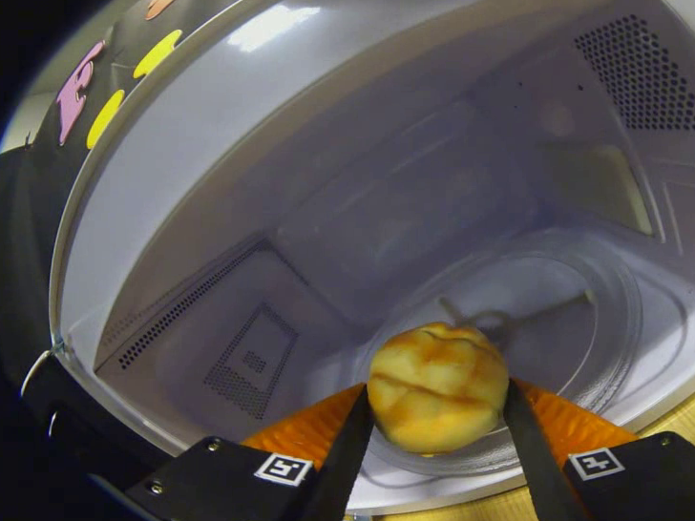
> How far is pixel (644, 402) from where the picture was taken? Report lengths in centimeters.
6.7 centimeters
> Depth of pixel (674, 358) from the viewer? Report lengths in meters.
0.068 meters
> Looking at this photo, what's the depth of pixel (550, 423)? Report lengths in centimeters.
7.3 centimeters
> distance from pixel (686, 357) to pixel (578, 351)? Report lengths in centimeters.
5.7 centimeters
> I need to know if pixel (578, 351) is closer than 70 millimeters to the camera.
No
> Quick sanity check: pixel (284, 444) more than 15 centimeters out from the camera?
No
